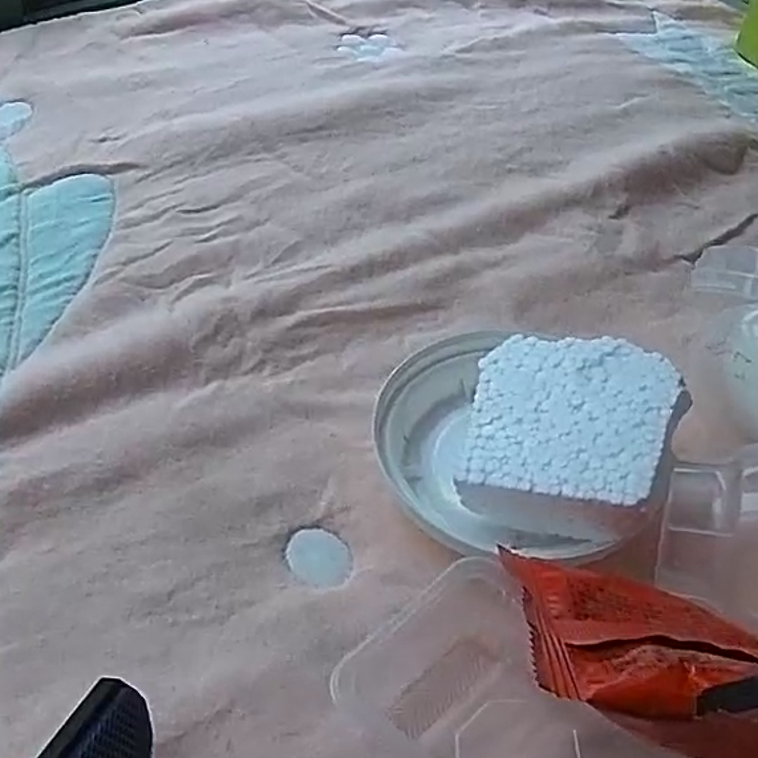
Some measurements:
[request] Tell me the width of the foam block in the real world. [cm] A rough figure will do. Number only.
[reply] 6
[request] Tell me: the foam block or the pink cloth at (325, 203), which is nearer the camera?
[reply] foam block
